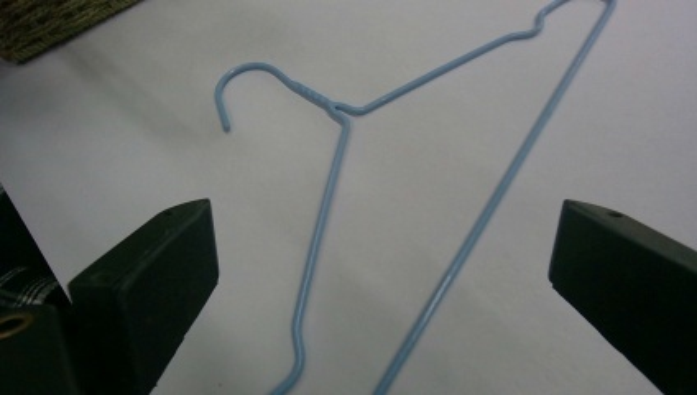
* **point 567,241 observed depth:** 9 centimeters
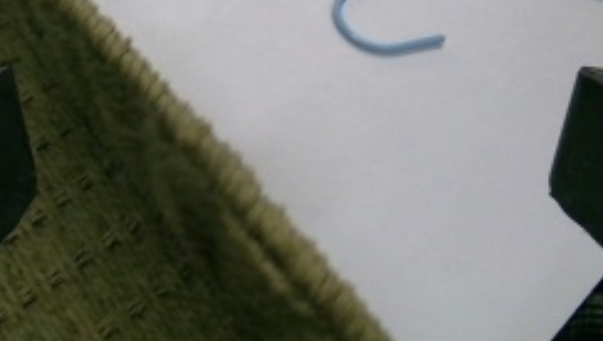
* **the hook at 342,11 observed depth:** 28 centimeters
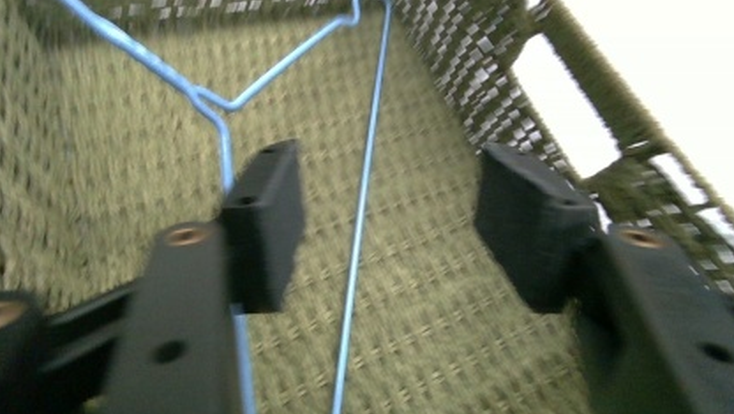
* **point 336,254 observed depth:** 22 centimeters
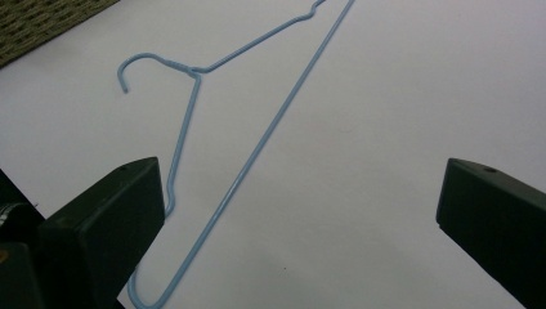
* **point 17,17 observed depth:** 33 centimeters
